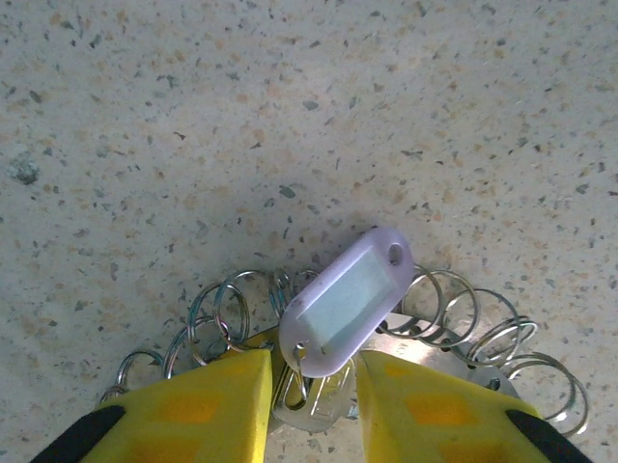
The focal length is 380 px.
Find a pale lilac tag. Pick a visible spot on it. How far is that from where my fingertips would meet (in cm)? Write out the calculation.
Where the fingertips would meet: pixel (314, 368), depth ≈ 9.3 cm
Pale lilac tag: pixel (348, 299), depth ≈ 9.8 cm
Ahead = object depth - fingertip depth = 9.8 - 9.3 = 0.5 cm
Right of the fingertips ≈ 0.9 cm
Down from the fingertips ≈ -1.6 cm
Distance = √(ahead² + right² + down²) = √(0.5² + 0.9² + (-1.6)²) = 1.9 cm
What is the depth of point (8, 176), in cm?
10.2
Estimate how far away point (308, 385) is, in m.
0.109
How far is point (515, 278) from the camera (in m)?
0.122
